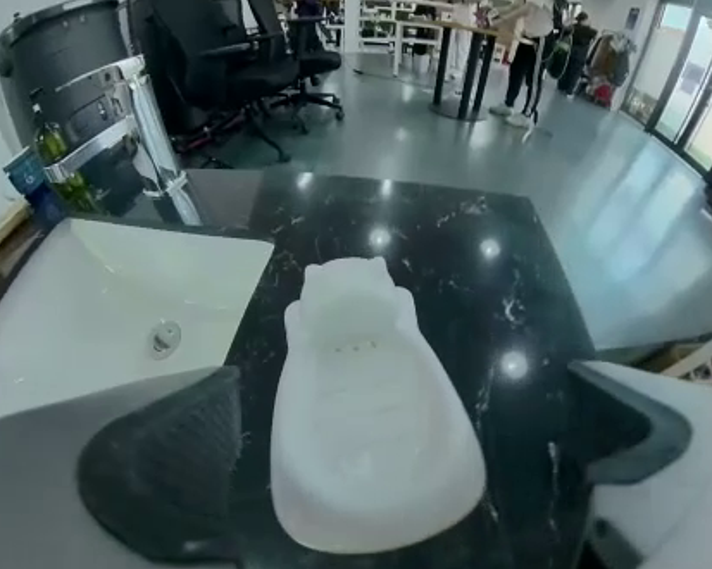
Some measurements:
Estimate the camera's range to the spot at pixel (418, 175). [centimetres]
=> Looks like 138.2 centimetres.
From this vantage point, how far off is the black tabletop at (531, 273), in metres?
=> Its depth is about 0.230 metres.
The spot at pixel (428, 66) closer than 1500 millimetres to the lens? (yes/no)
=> No.
